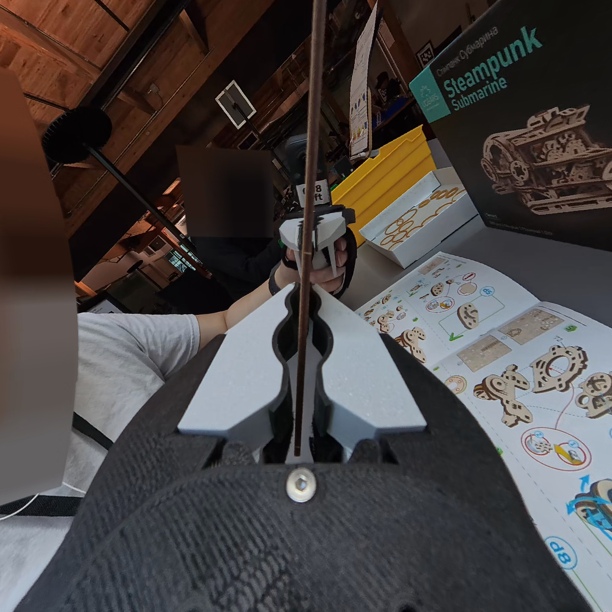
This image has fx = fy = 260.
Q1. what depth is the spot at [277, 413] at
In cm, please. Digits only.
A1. 7.1

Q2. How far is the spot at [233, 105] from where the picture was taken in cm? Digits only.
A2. 238.2

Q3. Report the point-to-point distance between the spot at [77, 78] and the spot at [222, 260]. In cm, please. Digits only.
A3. 390.3

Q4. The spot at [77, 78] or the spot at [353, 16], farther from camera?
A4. spot at [353, 16]

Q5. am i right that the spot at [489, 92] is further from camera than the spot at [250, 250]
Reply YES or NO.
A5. NO

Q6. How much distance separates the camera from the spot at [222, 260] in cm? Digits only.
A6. 114.6

